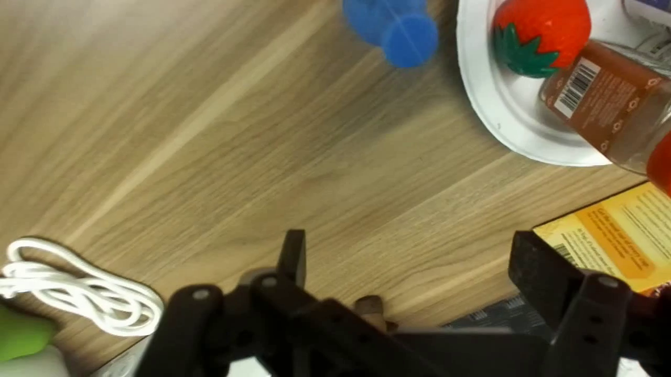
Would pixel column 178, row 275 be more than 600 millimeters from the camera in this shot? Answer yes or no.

no

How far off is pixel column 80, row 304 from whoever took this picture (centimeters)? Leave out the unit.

34.8

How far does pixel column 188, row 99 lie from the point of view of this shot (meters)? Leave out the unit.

0.241

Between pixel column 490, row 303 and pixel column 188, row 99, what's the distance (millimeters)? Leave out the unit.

349

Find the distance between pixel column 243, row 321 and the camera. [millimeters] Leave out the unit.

111

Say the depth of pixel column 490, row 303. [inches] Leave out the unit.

15.9

